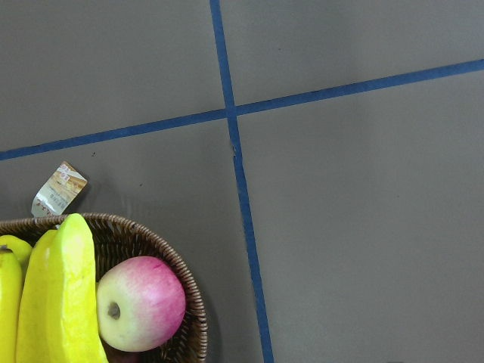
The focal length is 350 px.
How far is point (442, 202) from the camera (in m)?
0.336
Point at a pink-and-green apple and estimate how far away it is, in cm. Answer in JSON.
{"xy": [140, 302], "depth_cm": 28.8}
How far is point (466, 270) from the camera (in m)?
0.333
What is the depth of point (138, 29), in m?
0.380
